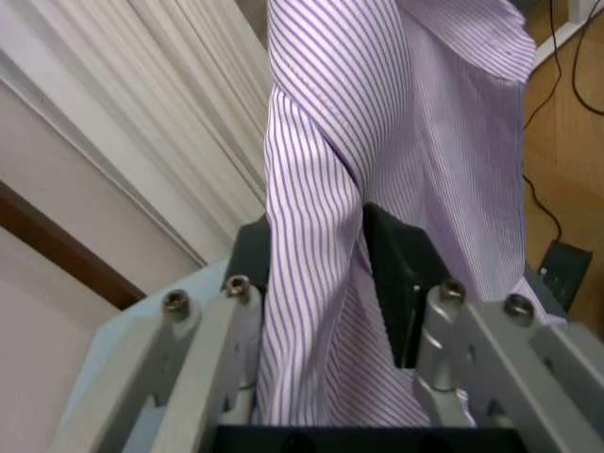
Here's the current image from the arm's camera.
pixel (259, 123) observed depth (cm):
105
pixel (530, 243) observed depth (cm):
93
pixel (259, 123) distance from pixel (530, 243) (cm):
90
